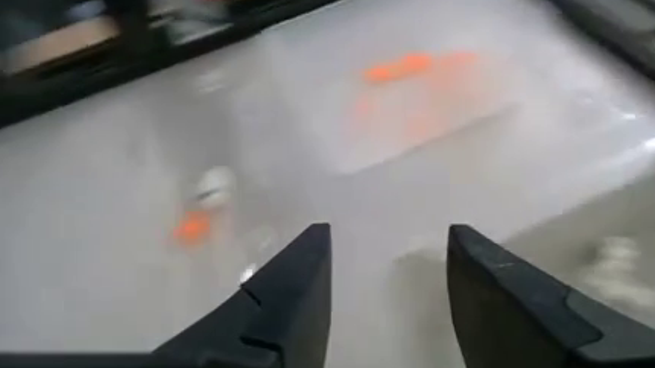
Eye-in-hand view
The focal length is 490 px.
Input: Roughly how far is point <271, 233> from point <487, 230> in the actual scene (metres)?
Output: About 0.142 m.
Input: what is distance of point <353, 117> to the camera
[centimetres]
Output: About 39.9 cm.
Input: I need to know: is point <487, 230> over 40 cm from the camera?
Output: No.
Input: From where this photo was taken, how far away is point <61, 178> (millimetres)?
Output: About 437 mm.
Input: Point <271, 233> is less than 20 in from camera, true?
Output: Yes.
